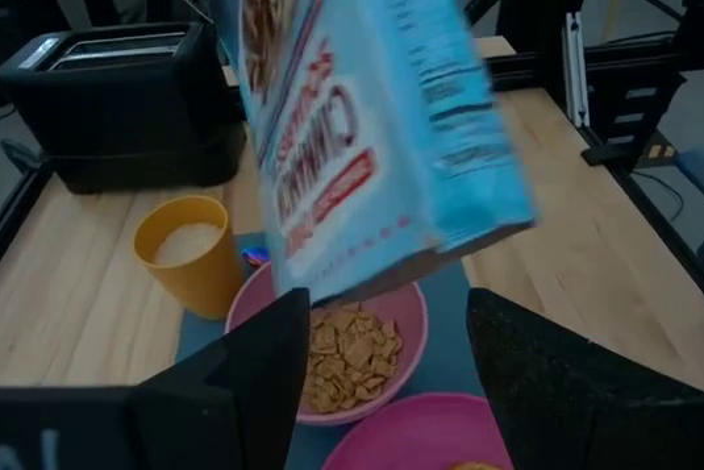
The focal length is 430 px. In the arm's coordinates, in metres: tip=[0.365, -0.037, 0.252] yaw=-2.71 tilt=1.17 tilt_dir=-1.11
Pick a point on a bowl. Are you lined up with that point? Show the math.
Bowl: pixel (349, 352)
Spot straight below the gripper: below the picture
Offset right in the picture ≈ -0.034 m
Offset up in the picture ≈ 0.126 m
Picture right, in the arm's axes = (cos(yaw), sin(yaw)) = (cos(-2.71), sin(-2.71)) = (-0.908, -0.418)
Picture up, in the arm's axes = (-sin(yaw), cos(yaw)) = (0.418, -0.908)
Move = offset right × picture right + offset up × picture up = -0.034 × (-0.908, -0.418) + 0.126 × (0.418, -0.908) = (0.084, -0.100) m
New position = tip + move = (0.365, -0.037) + (0.084, -0.100) = (0.449, -0.137) m
Length of the move = √(0.084² + (-0.100)²) = 0.131 m
Lined up (within 0.02 m)? 0.131 ≥ 0.02, so no
